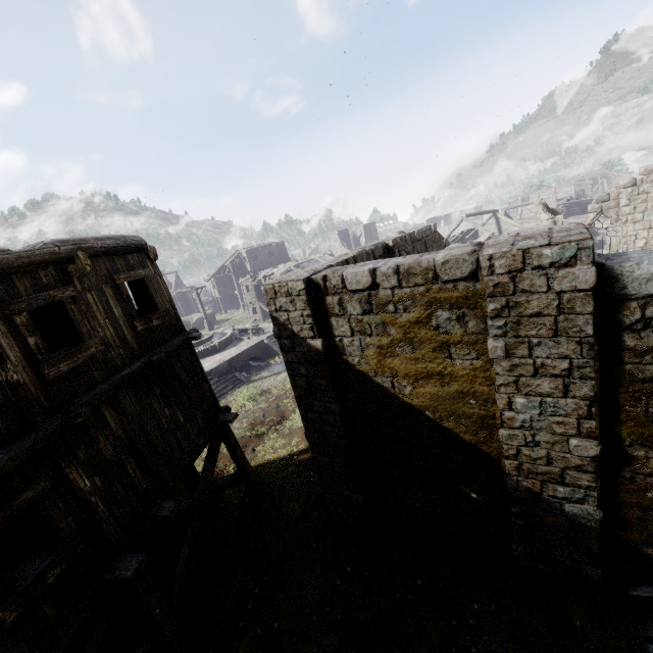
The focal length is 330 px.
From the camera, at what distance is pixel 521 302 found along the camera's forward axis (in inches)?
186

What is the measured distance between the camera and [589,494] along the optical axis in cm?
524

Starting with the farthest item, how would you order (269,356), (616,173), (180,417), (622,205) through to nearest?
(616,173) → (269,356) → (622,205) → (180,417)

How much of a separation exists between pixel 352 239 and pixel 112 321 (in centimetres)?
5593

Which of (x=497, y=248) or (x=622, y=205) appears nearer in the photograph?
(x=497, y=248)

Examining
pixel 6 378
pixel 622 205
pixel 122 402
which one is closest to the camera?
pixel 6 378

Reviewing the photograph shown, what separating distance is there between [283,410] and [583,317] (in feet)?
53.7

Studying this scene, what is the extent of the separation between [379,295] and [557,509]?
482cm

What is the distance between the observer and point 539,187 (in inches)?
2972

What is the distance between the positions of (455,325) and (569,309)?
5.44 feet

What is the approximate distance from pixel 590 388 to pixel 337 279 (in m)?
4.48

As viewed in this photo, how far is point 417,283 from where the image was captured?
5.80 metres

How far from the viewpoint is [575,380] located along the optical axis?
15.5 feet

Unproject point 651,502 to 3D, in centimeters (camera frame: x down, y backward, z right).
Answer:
(273, -507, 505)

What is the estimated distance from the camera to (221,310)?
52969 millimetres

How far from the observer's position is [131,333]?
775cm

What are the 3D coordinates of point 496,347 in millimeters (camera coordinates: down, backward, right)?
(327, -5109, 2658)

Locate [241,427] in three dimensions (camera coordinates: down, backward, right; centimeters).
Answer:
(535, -1738, -453)

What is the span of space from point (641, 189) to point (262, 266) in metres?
40.4

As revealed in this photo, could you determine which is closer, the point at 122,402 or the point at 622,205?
the point at 122,402

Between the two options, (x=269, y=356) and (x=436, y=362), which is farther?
(x=269, y=356)

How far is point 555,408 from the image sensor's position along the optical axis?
16.5 ft

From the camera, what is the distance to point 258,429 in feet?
56.0
